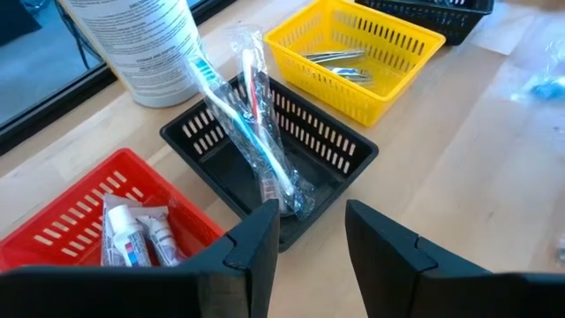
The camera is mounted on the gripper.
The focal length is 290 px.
(1) What's the spacing between the jaw tips and the small white tube seen at 130,246, in cm?
Solution: 16.4 cm
(2) Looking at the gripper, is the toothpaste tube seen at 112,259 off to its left or its right?
Solution: left
(3) Does the black basket seen at 330,153 lie on the left-hand or right-hand side of the gripper?
Solution: right
(4) How far is the yellow basket seen at 336,26 laterally from where the fingertips are, in cm?
Solution: 5.3 cm to the right
